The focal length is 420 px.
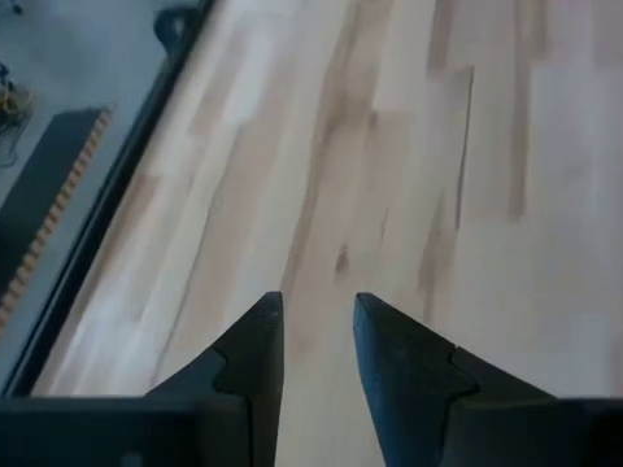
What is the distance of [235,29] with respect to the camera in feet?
1.809

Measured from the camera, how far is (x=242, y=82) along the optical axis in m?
0.492

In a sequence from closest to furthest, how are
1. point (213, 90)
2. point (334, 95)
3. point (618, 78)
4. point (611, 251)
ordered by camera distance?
point (611, 251) → point (618, 78) → point (334, 95) → point (213, 90)

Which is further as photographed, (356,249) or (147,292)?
(147,292)

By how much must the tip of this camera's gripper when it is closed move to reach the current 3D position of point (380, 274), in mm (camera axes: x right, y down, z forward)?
(50, 11, 212)

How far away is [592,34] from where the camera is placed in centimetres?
36.5

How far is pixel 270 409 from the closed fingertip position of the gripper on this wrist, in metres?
0.035

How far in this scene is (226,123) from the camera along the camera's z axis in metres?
0.467

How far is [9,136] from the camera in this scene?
93.03 inches

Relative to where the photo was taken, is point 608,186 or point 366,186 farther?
point 366,186

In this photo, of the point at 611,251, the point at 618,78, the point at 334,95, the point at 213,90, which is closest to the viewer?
the point at 611,251

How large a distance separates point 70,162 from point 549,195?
2.181 meters

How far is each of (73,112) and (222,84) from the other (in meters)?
2.150

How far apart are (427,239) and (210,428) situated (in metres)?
0.301

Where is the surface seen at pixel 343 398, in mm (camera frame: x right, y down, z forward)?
(21, 113, 287)

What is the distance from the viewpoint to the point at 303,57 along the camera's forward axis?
1.563 ft

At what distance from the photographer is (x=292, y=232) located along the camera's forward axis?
366 mm

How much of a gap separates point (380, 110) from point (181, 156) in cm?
22.3

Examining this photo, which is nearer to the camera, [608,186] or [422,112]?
[608,186]

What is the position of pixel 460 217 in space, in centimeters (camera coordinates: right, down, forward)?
(11.1, -1.2, 32.4)

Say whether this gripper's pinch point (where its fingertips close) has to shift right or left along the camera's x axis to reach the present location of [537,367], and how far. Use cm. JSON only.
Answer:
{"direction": "right", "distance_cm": 13.4}

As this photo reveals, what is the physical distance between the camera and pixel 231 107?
0.478 metres

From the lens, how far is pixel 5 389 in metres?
0.363

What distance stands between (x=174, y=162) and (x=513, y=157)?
0.336m

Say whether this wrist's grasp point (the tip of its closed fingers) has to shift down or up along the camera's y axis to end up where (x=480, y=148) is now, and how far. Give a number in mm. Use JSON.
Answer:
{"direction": "up", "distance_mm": 88}

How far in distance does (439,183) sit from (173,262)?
0.249 meters

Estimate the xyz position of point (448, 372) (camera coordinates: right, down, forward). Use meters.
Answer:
(0.021, 0.022, 0.066)
